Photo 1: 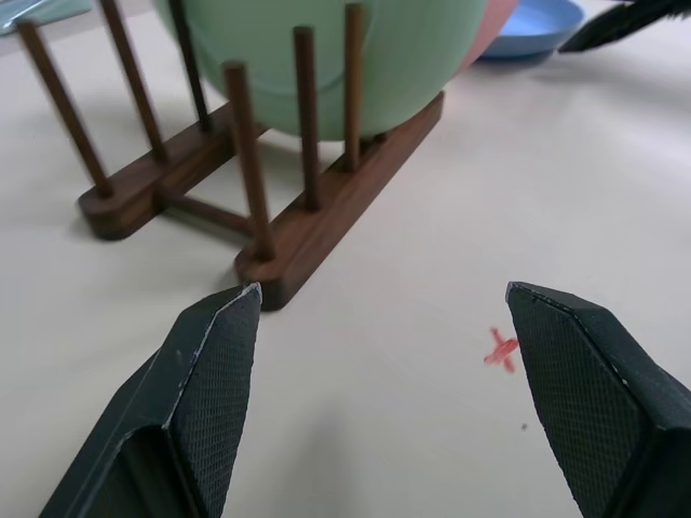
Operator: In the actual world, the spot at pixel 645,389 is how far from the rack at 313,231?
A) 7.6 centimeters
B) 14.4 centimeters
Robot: B
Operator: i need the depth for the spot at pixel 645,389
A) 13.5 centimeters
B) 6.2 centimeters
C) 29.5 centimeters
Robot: B
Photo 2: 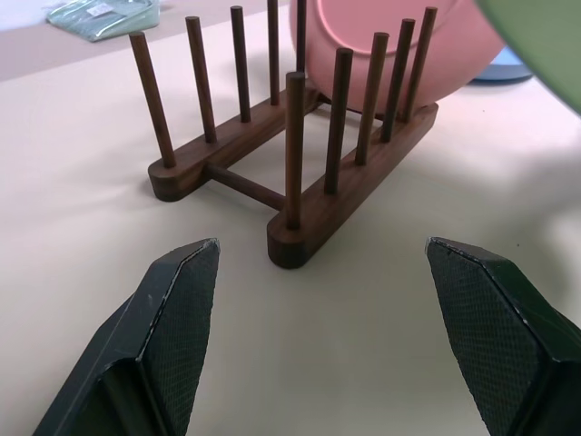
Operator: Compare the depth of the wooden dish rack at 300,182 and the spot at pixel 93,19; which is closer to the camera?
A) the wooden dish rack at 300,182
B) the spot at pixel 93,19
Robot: A
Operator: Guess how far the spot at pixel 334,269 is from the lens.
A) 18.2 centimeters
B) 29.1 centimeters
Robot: A
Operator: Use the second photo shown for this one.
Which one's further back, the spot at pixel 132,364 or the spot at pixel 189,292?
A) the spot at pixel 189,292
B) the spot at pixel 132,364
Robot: A
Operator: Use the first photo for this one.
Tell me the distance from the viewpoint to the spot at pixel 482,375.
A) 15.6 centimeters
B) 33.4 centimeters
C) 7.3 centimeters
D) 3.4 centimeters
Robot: A
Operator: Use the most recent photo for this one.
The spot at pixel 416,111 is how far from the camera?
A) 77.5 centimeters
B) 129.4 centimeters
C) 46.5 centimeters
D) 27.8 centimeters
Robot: D
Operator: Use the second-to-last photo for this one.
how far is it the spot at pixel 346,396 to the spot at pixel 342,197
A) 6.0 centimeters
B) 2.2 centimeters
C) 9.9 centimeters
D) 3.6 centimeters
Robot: C
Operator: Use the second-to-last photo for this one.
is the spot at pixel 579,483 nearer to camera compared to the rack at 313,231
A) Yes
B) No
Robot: A
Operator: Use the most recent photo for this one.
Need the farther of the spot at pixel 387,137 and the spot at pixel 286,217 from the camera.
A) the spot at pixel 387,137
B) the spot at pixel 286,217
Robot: A
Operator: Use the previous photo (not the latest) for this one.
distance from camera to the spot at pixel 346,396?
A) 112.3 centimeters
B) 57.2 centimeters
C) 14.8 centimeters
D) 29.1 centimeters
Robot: C
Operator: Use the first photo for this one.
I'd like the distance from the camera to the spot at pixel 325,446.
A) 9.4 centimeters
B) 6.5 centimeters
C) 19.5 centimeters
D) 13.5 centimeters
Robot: D
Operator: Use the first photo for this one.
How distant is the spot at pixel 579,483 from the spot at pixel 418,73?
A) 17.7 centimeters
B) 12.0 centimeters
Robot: A
